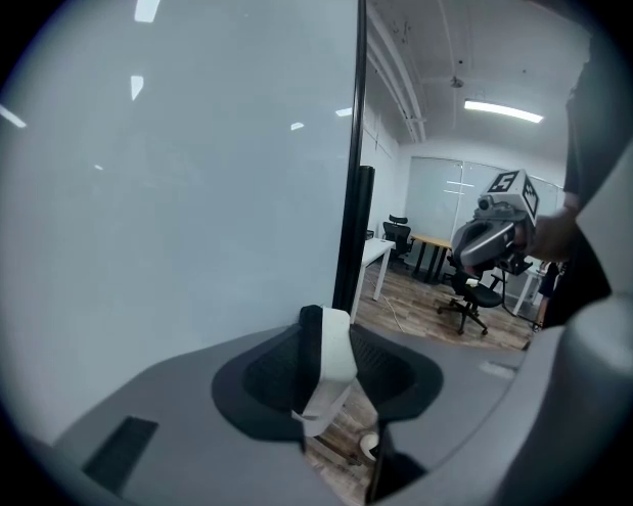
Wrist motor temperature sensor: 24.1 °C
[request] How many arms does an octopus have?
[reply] Eight
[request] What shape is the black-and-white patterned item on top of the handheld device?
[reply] A cube
[request] Is the point at column 330, row 358 nearer to the camera than the spot at column 395, row 212, or the other way round? Format: JSON
[reply] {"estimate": "point at column 330, row 358"}
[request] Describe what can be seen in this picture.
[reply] A large glossy white board fills the left side, with an office with chairs, desks and a wooden-look floor on the right, where someone holds a device topped with a patterned cube.
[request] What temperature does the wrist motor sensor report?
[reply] 24.1 °C
